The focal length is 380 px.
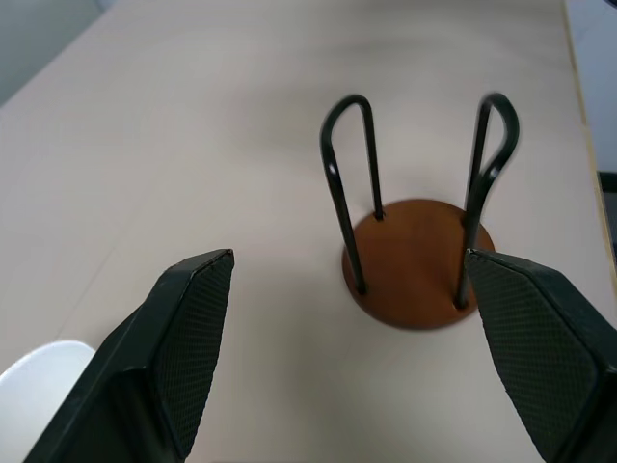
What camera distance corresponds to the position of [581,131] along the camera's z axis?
309mm

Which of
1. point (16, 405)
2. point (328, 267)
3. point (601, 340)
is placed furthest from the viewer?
point (328, 267)

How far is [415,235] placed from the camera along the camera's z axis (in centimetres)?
27.3

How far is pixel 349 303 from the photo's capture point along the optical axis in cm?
25.9

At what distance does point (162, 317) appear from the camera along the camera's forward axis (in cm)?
6.5

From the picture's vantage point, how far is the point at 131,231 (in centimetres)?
36.0

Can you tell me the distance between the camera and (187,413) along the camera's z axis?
2.76 inches

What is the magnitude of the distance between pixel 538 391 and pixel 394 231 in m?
0.209

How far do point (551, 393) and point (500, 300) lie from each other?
0.023m

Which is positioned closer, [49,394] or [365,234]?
[49,394]

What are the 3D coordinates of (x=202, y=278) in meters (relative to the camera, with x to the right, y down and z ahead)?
(-0.022, 0.010, 0.080)

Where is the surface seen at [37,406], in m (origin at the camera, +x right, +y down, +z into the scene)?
(-0.145, 0.093, 0.201)

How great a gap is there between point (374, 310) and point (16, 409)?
0.672 ft

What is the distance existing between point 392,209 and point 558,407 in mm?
230

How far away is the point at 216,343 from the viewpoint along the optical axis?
0.090m

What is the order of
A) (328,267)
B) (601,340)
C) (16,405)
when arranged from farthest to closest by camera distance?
(328,267) → (16,405) → (601,340)

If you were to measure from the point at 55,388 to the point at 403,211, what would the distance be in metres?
0.247

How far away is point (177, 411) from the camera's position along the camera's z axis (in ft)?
0.216

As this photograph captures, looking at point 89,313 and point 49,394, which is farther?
point 89,313

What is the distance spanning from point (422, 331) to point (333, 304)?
61 millimetres

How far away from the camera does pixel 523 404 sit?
0.077 meters

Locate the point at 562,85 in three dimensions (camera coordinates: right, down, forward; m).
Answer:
(0.232, -0.135, 0.343)

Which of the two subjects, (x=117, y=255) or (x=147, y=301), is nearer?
(x=147, y=301)
